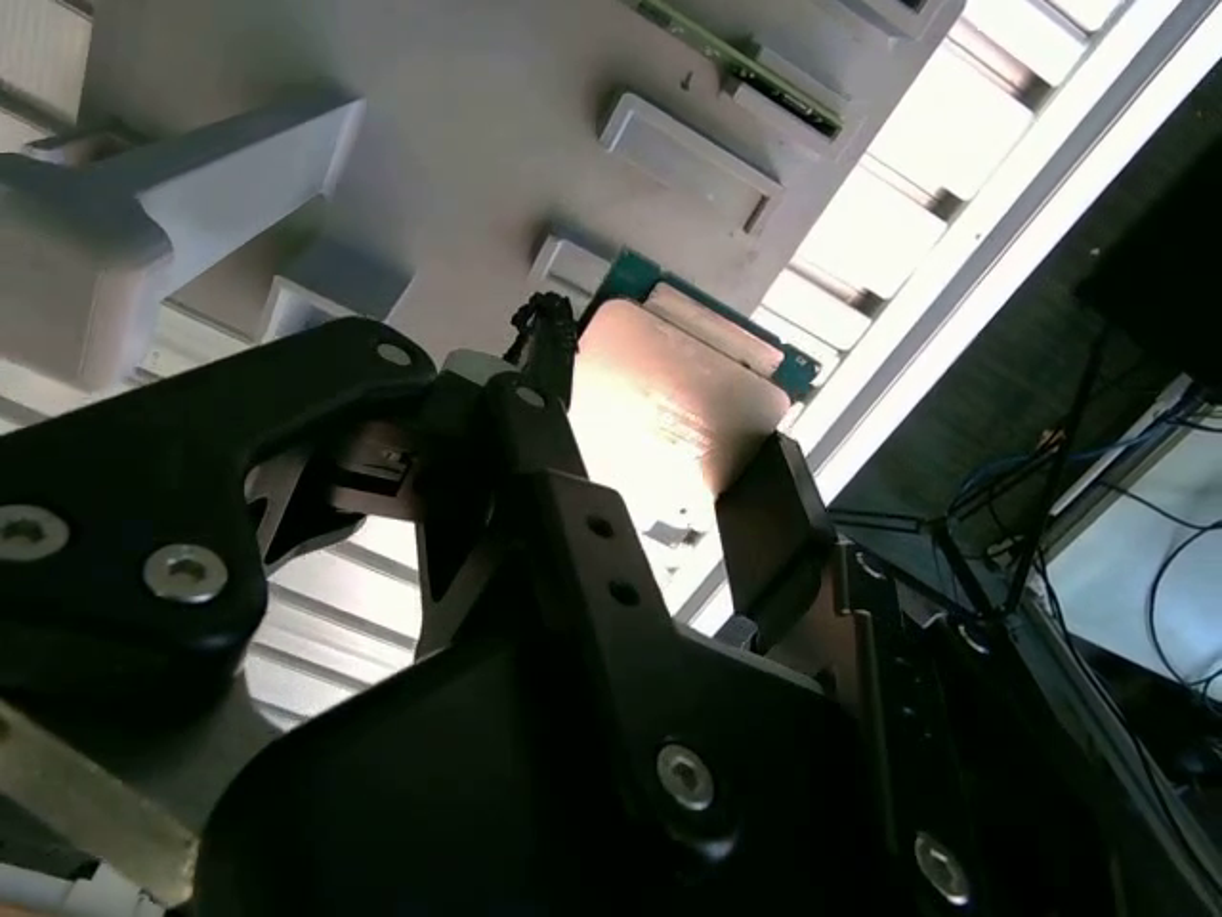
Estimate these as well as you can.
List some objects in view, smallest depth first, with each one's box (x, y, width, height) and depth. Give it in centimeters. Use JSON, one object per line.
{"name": "green circuit board", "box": [580, 248, 241, 155], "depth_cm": 13.6}
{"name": "green circuit board", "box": [622, 0, 220, 139], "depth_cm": 20.6}

